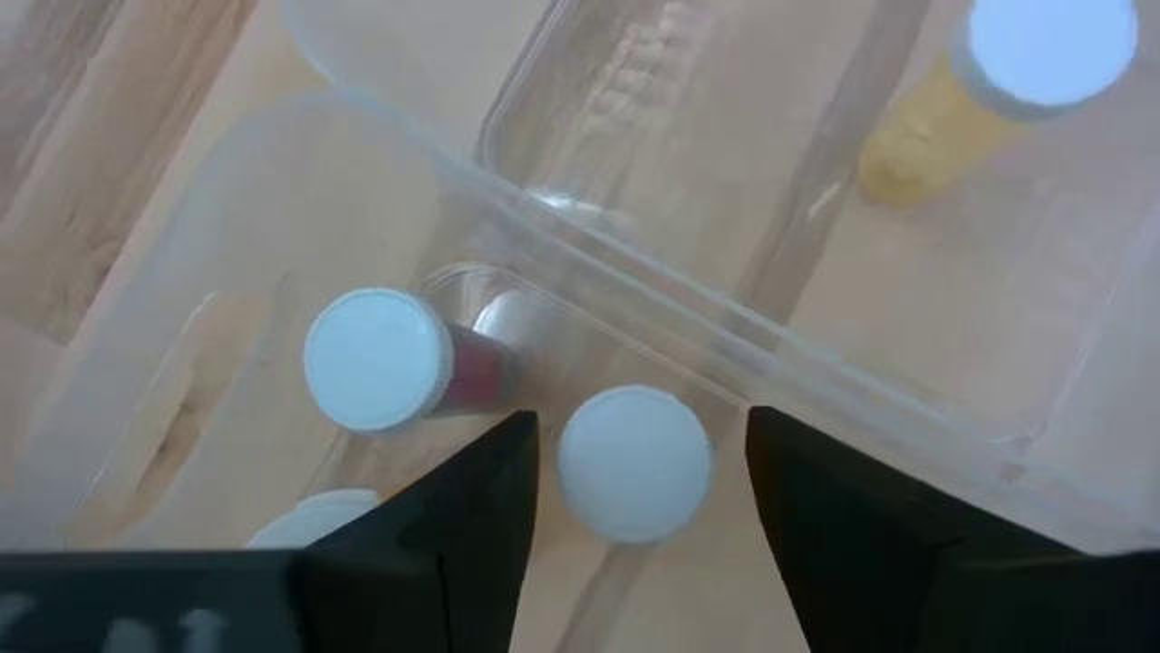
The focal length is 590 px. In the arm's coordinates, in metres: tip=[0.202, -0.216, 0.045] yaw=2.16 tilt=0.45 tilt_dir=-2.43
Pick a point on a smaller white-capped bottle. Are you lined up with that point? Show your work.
Smaller white-capped bottle: at (635, 443)
Going straight down, the gripper lands at: (639, 435)
Gap right in the image ≈ -0.001 m
Gap up in the image ≈ -0.001 m
Image right, in the arm's axes = (cos(yaw), sin(yaw)) = (cos(2.16), sin(2.16)) = (-0.556, 0.831)
Image up, in the arm's axes = (-sin(yaw), cos(yaw)) = (-0.831, -0.556)
Move = gap right * image right + gap up * image up = -0.001 * (-0.556, 0.831) + (-0.001) * (-0.831, -0.556) = (0.001, 0.000) m
Goal = tip + move = (0.202, -0.216) + (0.001, 0.000) = (0.203, -0.216) m
Length of the move = sqrt(0.001^2 + 0.000^2) = 0.001 m
Lined up (within 0.02 m)? 0.001 < 0.02, so yes
